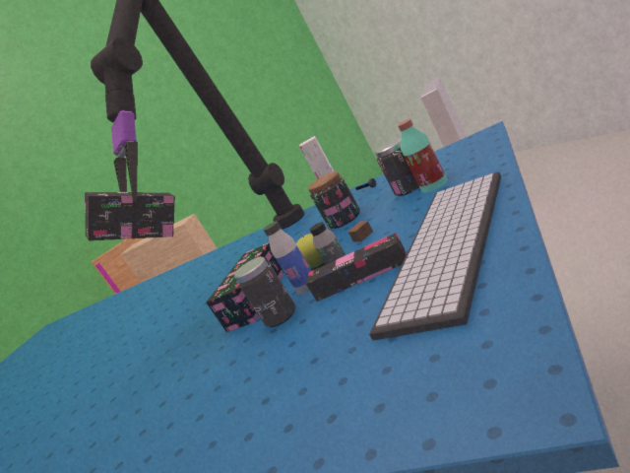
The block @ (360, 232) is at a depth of 98.6 centimeters.
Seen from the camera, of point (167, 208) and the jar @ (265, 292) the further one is point (167, 208).
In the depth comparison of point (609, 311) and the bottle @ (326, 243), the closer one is the bottle @ (326, 243).
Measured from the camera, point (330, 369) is 63.6 centimeters away.
